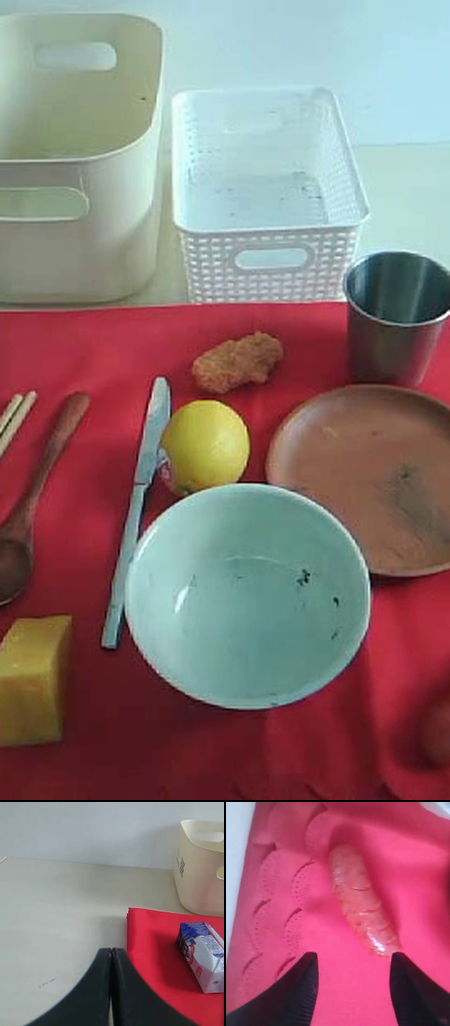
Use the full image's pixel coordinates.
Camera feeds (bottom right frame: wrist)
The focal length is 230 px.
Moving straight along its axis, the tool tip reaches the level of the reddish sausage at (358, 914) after 48 mm.
